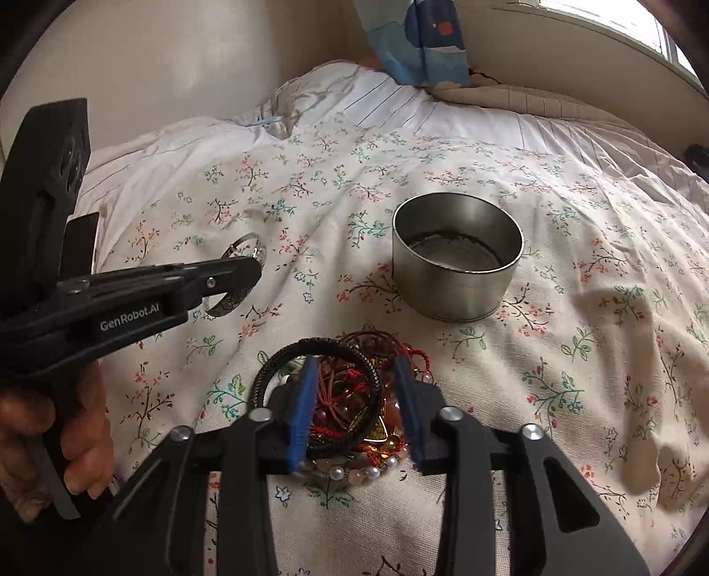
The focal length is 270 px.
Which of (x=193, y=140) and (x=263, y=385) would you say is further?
(x=193, y=140)

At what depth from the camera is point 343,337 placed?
0.630ft

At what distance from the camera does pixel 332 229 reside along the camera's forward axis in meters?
0.265

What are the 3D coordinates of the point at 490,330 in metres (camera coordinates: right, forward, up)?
(0.096, 0.177, -0.024)

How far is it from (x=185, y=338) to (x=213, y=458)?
0.582ft

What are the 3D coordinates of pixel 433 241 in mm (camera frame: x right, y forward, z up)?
(70, 238, 51)

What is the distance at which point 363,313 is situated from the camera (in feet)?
0.657

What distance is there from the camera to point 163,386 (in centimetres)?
16.5

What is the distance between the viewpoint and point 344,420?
13.3 cm

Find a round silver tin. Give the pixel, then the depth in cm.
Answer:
(456, 262), 22.0 cm

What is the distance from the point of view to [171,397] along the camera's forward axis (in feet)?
0.516

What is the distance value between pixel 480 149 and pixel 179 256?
475mm

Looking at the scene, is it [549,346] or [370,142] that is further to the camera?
[370,142]

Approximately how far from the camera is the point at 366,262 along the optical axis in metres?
0.233

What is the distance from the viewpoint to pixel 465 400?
143 millimetres

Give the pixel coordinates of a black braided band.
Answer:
(270, 372)

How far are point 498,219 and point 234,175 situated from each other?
372 mm

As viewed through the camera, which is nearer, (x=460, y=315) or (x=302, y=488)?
(x=302, y=488)

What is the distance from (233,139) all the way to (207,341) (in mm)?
431
